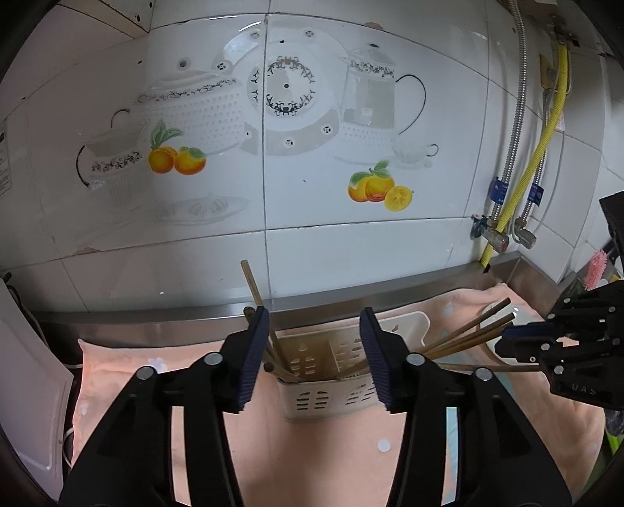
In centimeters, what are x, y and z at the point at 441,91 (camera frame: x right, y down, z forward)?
(16.7, -21.1, 22.9)

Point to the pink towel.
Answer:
(129, 374)

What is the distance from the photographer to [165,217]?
9.19 inches

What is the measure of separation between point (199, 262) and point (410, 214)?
0.964 ft

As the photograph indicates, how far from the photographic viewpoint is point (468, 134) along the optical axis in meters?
0.273

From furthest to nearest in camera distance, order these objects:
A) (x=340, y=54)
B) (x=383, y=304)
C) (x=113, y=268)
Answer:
(x=383, y=304)
(x=113, y=268)
(x=340, y=54)

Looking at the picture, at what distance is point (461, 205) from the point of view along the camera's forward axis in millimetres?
344

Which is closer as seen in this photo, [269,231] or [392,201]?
[269,231]

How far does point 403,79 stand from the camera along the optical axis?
0.704 ft

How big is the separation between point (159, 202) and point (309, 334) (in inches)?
8.83

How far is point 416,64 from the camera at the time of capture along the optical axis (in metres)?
0.204

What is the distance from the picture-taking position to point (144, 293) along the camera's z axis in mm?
274

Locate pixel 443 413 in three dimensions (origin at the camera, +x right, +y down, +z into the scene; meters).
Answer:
(0.039, 0.049, 0.053)

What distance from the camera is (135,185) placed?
20.2 cm

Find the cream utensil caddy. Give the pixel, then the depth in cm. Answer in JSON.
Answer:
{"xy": [328, 394], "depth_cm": 22.9}

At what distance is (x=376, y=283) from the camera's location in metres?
0.378

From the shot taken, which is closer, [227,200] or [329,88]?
[329,88]

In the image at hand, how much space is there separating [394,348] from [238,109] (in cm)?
23.5

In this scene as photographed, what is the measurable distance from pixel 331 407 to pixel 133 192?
349 mm
